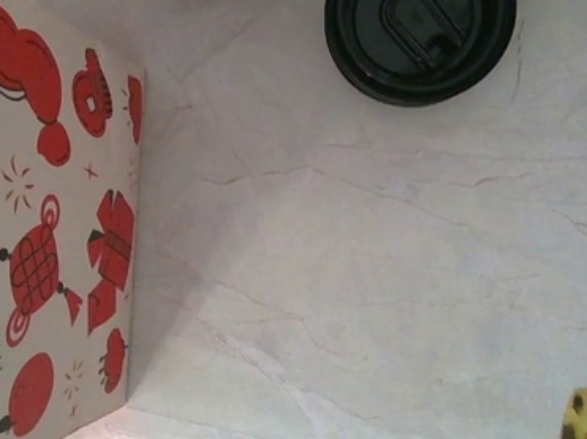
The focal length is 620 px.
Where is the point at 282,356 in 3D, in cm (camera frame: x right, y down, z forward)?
(-0.7, 7.7, 35.4)

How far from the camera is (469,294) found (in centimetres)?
33.3

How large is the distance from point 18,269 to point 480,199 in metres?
0.23

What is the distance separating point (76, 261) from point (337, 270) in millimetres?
140

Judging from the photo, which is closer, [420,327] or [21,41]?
[21,41]

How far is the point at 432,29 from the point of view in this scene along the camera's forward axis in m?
0.32

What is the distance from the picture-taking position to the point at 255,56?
0.37 meters

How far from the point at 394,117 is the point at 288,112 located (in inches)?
2.37

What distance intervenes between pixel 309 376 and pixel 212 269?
8.2cm

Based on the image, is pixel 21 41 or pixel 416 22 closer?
pixel 21 41

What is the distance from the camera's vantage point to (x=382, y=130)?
1.138 feet

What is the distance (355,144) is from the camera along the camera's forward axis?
1.148 feet

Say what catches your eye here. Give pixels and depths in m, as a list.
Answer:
- table (410,283): 0.340 m
- takeout coffee (421,10): 0.318 m

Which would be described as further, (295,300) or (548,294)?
(295,300)

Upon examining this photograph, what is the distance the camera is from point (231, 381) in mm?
360

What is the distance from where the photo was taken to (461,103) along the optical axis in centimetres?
33.8

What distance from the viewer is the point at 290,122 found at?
35.9 centimetres

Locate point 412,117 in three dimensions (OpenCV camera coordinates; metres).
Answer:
(0.064, -0.056, 0.344)
